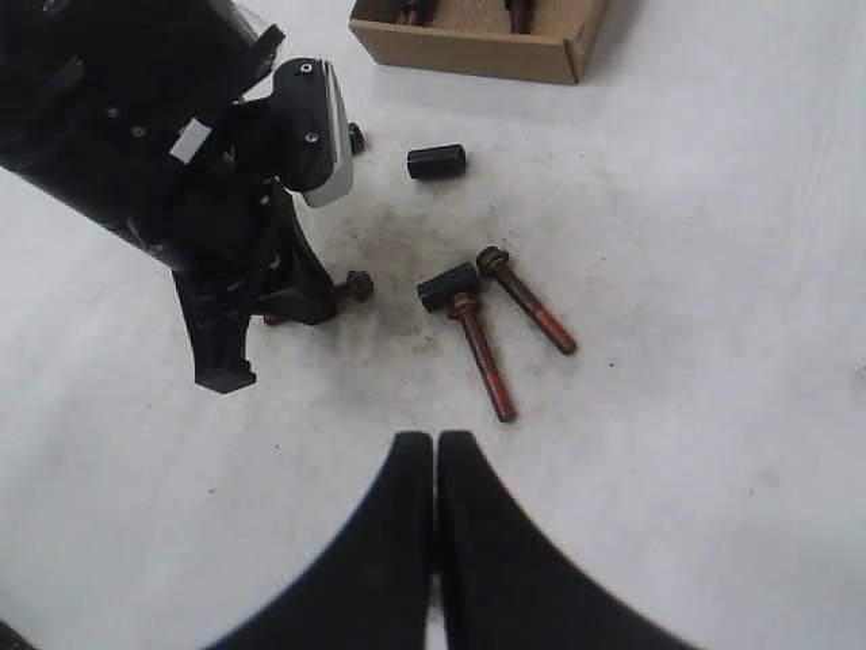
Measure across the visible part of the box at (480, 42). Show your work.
Real size ≈ 15.5 cm
Opposite edges: (360, 42), (593, 42)
Size in pixels = 593 - 360 = 233 px
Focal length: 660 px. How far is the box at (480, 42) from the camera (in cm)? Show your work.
Distance = focal length * real size / size in pixels = 660 * 15.5 / 233 = 43.9 cm
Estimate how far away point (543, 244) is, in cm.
37.6
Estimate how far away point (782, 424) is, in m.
0.303
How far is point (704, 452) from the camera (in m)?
0.310
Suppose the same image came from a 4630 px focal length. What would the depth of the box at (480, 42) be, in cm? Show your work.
Distance = focal length * real size / size in pixels = 4630 * 15.5 / 233 = 308.0 cm
